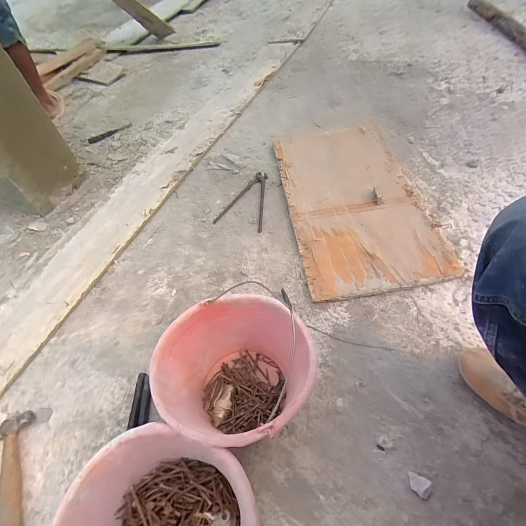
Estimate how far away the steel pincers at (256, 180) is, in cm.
93.1
